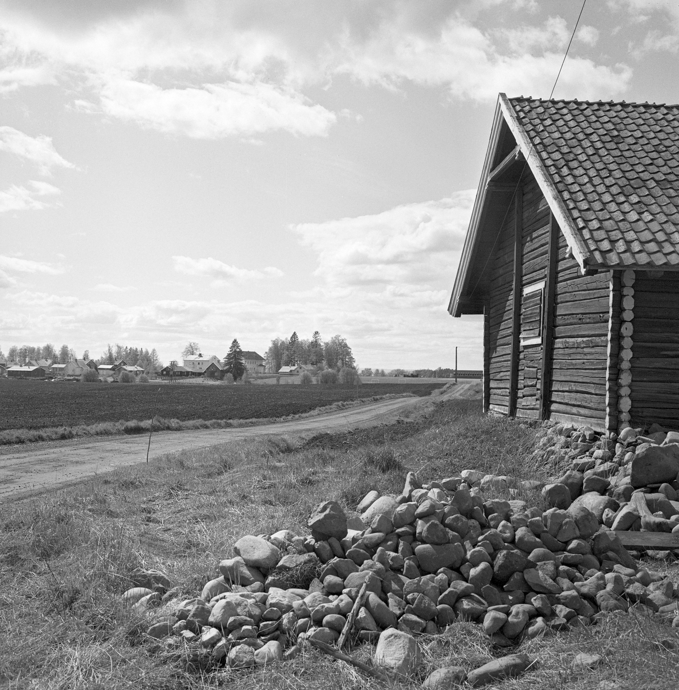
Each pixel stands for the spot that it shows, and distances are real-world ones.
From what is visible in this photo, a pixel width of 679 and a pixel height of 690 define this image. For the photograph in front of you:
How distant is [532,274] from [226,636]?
33.4ft

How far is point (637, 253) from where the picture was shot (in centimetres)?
893

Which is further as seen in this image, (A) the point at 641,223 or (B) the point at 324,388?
(B) the point at 324,388

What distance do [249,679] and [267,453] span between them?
1056 centimetres

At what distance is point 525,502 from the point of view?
24.0 ft

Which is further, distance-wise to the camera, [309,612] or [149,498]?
[149,498]

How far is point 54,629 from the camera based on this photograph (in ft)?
15.5

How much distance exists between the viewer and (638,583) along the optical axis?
5246 millimetres

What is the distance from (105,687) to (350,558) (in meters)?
2.34

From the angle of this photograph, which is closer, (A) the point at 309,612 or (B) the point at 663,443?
(A) the point at 309,612

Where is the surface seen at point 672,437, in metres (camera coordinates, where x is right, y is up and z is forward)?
(4.87, -1.36, 8.84)

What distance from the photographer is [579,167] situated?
35.0ft

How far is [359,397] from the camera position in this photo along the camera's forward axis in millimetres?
55938

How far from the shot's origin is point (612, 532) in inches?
244

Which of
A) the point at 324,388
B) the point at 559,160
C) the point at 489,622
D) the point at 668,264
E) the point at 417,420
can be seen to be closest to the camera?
the point at 489,622

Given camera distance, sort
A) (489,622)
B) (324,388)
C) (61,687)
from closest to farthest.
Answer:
(61,687) → (489,622) → (324,388)

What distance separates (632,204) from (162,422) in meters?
22.7

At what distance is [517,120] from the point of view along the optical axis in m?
11.9

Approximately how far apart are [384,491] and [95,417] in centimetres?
2618

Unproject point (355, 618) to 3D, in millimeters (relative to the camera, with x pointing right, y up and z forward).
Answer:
(128, -2175, 4801)

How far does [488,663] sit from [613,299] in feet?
22.5

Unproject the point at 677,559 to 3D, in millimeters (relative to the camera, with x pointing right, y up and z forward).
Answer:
(3611, -2288, 6461)

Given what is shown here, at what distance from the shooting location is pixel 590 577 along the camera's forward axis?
5.48 m
